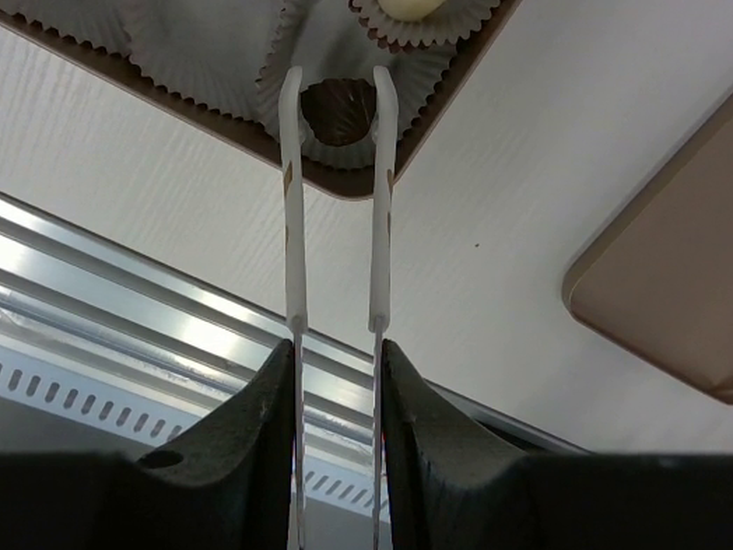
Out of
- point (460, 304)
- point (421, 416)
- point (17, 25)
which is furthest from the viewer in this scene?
point (460, 304)

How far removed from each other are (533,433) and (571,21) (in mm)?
268

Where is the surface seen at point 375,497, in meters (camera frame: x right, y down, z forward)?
(0.006, 0.153, 0.377)

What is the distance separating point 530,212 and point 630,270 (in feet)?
0.239

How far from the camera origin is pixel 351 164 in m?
0.237

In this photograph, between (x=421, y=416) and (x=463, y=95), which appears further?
(x=463, y=95)

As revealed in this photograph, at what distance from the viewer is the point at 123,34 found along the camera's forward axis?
0.205 metres

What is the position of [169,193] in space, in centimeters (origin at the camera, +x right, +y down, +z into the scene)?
(-9.6, -4.0, 26.2)

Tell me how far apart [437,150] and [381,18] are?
76 mm

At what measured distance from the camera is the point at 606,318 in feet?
1.081

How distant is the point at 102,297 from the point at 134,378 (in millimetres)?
57

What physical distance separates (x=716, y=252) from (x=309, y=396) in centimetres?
25.1

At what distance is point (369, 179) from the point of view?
22.8cm

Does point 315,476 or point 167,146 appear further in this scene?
point 315,476

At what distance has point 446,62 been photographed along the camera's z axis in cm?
21.3

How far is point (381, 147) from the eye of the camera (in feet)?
0.566

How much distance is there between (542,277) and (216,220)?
0.599 ft

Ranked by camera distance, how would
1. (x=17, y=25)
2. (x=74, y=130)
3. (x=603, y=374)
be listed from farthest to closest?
(x=603, y=374) → (x=74, y=130) → (x=17, y=25)

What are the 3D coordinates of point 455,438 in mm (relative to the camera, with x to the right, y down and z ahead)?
(13, 24, 82)

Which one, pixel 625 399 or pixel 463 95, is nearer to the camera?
pixel 463 95

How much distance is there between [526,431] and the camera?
1.263 feet

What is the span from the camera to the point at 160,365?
31.3 centimetres

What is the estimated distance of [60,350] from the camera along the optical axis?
0.981 feet
